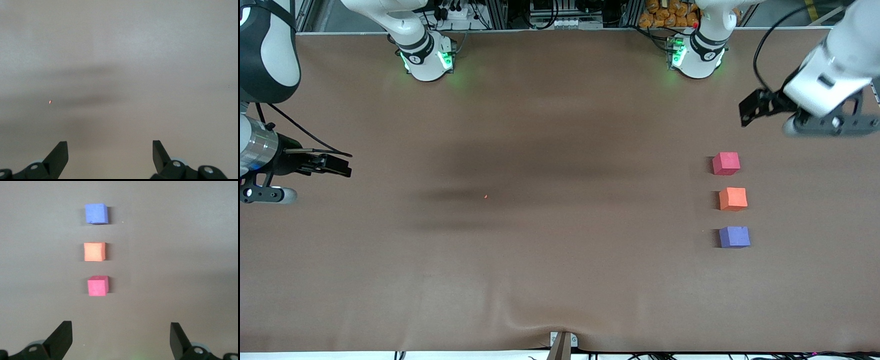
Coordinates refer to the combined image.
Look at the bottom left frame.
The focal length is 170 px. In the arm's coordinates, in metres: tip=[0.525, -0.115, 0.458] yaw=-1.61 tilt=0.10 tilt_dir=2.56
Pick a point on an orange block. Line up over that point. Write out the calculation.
Orange block: at (94, 252)
Spot straight below the gripper: (135, 264)
Gap right in the image ≈ -0.132 m
Gap up in the image ≈ 0.051 m
Image right, in the arm's axes = (cos(yaw), sin(yaw)) = (cos(-1.61), sin(-1.61)) = (-0.039, -0.999)
Image up, in the arm's axes = (-sin(yaw), cos(yaw)) = (0.999, -0.039)
Move = gap right × image right + gap up × image up = -0.132 × (-0.039, -0.999) + 0.051 × (0.999, -0.039) = (0.056, 0.130) m
Goal = tip + move = (0.525, -0.115) + (0.056, 0.130) = (0.581, 0.015) m
Distance to move = √(0.056² + 0.130²) = 0.142 m
Already lined up (within 0.02 m)? 0.142 ≥ 0.02, so no
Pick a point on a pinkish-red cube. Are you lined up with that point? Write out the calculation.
Pinkish-red cube: at (98, 286)
Spot straight below the gripper: (135, 264)
Gap right in the image ≈ -0.128 m
Gap up in the image ≈ -0.067 m
Image right, in the arm's axes = (cos(yaw), sin(yaw)) = (cos(-1.61), sin(-1.61)) = (-0.039, -0.999)
Image up, in the arm's axes = (-sin(yaw), cos(yaw)) = (0.999, -0.039)
Move = gap right × image right + gap up × image up = -0.128 × (-0.039, -0.999) + (-0.067) × (0.999, -0.039) = (-0.062, 0.130) m
Goal = tip + move = (0.525, -0.115) + (-0.062, 0.130) = (0.463, 0.015) m
Distance to move = √((-0.062)² + 0.130²) = 0.144 m
Lined up (within 0.02 m)? 0.144 ≥ 0.02, so no
